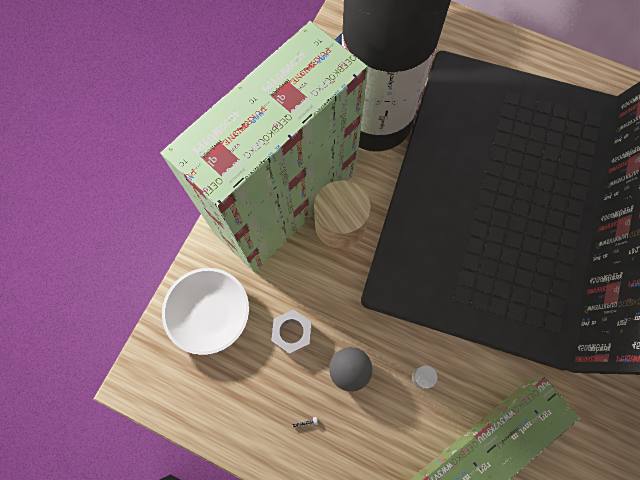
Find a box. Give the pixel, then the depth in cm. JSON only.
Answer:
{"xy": [274, 144], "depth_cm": 39.5}

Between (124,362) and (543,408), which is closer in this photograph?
(543,408)

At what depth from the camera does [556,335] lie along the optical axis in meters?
0.540

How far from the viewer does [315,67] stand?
41.4 cm

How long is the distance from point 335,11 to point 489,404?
0.502 meters

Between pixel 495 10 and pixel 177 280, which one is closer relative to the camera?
pixel 177 280

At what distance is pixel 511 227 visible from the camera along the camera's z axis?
573mm

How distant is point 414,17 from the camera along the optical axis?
0.403 metres

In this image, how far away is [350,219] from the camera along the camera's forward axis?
0.534 metres

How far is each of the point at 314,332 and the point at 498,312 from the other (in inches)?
7.55

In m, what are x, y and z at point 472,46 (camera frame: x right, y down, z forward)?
(0.189, -0.240, 0.657)

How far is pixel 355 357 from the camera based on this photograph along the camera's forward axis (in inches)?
20.01

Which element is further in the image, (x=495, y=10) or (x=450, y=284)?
(x=495, y=10)

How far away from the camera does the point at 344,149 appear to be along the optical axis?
51.5 cm

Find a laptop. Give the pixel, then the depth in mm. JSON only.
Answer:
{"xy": [518, 218], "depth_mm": 576}

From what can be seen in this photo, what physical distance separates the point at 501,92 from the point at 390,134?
0.508 ft

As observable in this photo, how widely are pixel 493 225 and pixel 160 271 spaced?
84.4 centimetres

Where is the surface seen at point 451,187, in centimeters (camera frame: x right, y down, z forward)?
(14.6, -5.8, 58.9)

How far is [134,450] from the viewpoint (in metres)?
1.096
